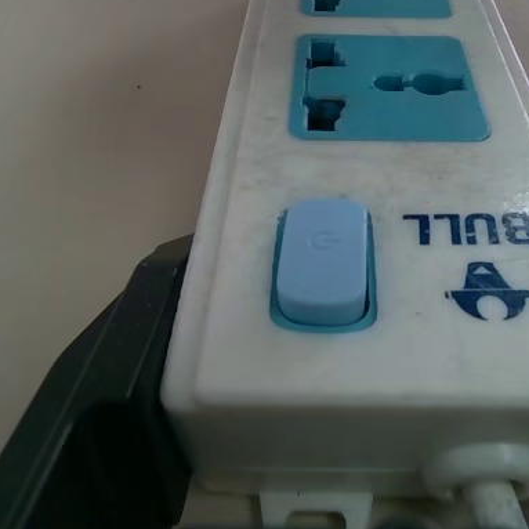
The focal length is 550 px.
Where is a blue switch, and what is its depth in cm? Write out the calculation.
Position in the image: (322, 271)
Edge pixels: (278, 264), (370, 264)
Size in pixels = 370 − 278 = 92 px
True size ≈ 1.1 cm
Depth = focal length × true size / size in pixels = 550 × 1.1 / 92 = 6.6 cm
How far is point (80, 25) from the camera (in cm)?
17.4
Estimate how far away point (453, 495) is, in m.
0.07
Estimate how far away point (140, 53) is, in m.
0.17
